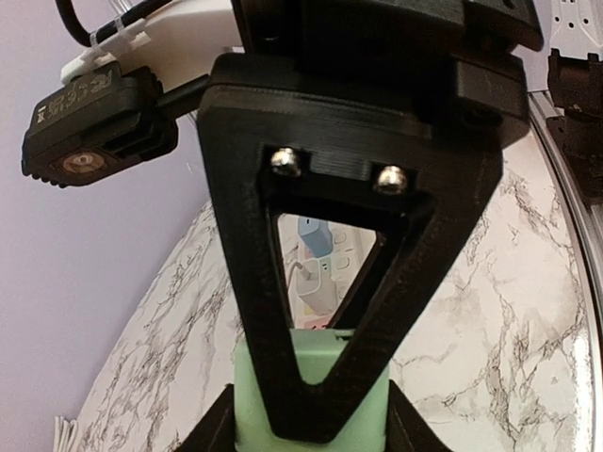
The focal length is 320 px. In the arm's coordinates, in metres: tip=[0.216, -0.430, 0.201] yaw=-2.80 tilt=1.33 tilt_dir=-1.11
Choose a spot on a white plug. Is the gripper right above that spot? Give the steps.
White plug: pixel (317, 291)
Where the gripper would land: (310, 398)
Gap right in the picture ≈ -0.056 m (measured in the arm's xy plane; from this camera angle, the point appears right of the landing spot)
Gap up in the picture ≈ 0.163 m
Picture right, in the arm's axes = (cos(yaw), sin(yaw)) = (cos(-2.80), sin(-2.80)) = (-0.942, -0.335)
Picture up, in the arm's axes = (-sin(yaw), cos(yaw)) = (0.335, -0.942)
Move = gap right × picture right + gap up × picture up = -0.056 × (-0.942, -0.335) + 0.163 × (0.335, -0.942) = (0.107, -0.135) m
Goal = tip + move = (0.216, -0.430) + (0.107, -0.135) = (0.323, -0.565) m
Length of the move = √(0.107² + (-0.135)²) = 0.172 m
Lined up (within 0.02 m)? 0.172 ≥ 0.02, so no
